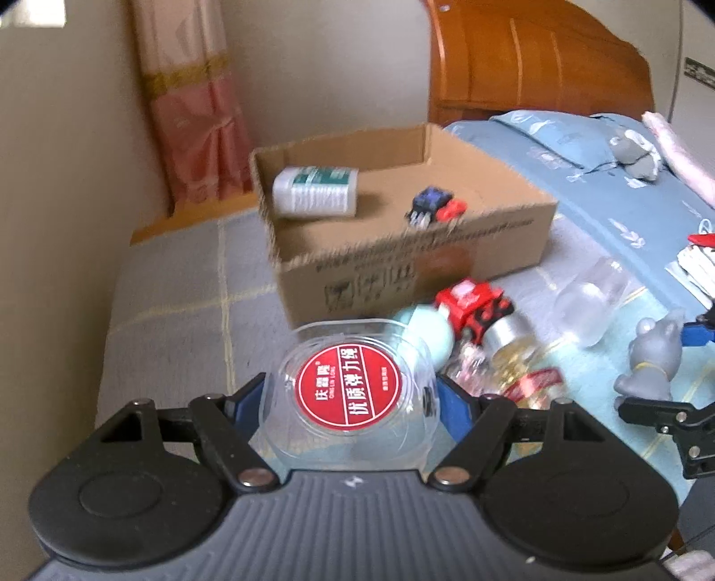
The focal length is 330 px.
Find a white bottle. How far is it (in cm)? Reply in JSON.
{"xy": [316, 192], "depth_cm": 31.3}
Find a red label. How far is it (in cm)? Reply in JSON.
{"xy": [349, 390], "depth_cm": 11.6}
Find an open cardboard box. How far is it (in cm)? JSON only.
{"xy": [415, 259], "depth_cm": 23.7}
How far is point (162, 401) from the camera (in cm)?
21.5
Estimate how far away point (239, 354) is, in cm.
24.9
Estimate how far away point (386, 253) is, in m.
0.223
